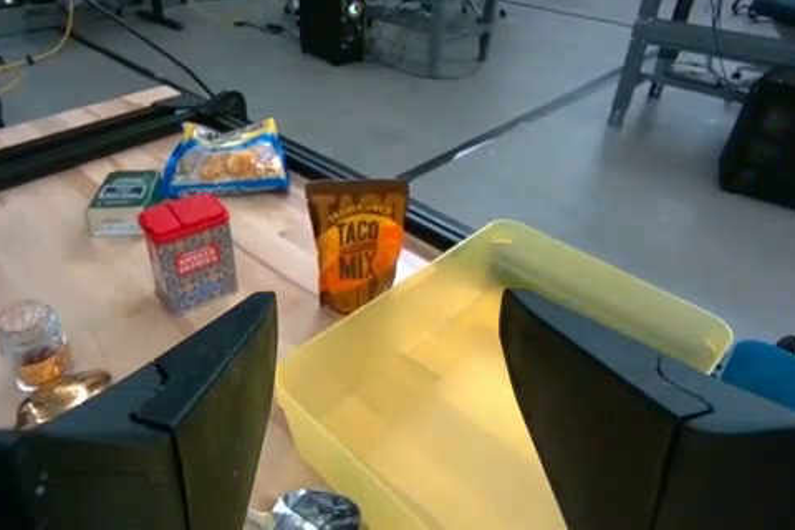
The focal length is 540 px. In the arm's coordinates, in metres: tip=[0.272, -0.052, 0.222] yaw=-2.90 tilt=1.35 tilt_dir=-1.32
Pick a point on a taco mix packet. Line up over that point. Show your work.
Taco mix packet: at (356, 244)
Going straight down, the gripper lands: below the picture
Error right in the picture ~ -0.013 m
Error up in the picture ~ 0.267 m
Picture right, in the arm's axes = (cos(yaw), sin(yaw)) = (cos(-2.90), sin(-2.90)) = (-0.971, -0.239)
Picture up, in the arm's axes = (-sin(yaw), cos(yaw)) = (0.239, -0.971)
Move = error right * picture right + error up * picture up = -0.013 * (-0.971, -0.239) + 0.267 * (0.239, -0.971) = (0.076, -0.256) m
New position = tip + move = (0.272, -0.052) + (0.076, -0.256) = (0.348, -0.308) m
Distance to move = sqrt(0.076**2 + (-0.256)**2) = 0.267 m
Already lined up (within 0.02 m)? 0.267 >= 0.02, so no
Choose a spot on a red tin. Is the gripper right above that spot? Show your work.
Red tin: at (189, 254)
Going straight down, the gripper lands: below the picture
Error right in the picture ~ -0.146 m
Error up in the picture ~ 0.266 m
Picture right, in the arm's axes = (cos(yaw), sin(yaw)) = (cos(-2.90), sin(-2.90)) = (-0.971, -0.239)
Picture up, in the arm's axes = (-sin(yaw), cos(yaw)) = (0.239, -0.971)
Move = error right * picture right + error up * picture up = -0.146 * (-0.971, -0.239) + 0.266 * (0.239, -0.971) = (0.205, -0.223) m
New position = tip + move = (0.272, -0.052) + (0.205, -0.223) = (0.477, -0.275) m
Distance to move = sqrt(0.205**2 + (-0.223)**2) = 0.303 m
Lined up (within 0.02 m)? 0.303 >= 0.02, so no
